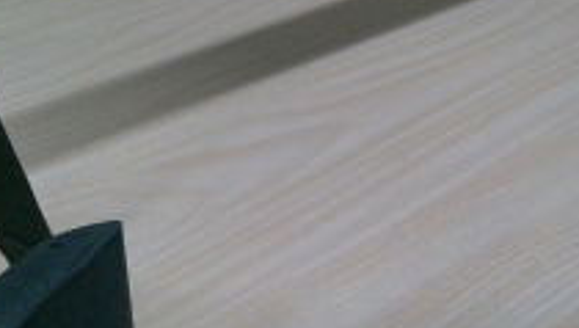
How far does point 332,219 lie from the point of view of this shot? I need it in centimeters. About 22.6 centimeters.
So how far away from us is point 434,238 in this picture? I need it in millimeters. About 215 millimeters.
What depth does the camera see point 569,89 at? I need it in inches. About 11.2 inches.
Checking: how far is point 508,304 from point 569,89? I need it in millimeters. About 141 millimeters.
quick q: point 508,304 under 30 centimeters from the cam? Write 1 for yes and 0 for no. 1
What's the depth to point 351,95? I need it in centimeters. About 28.9 centimeters.
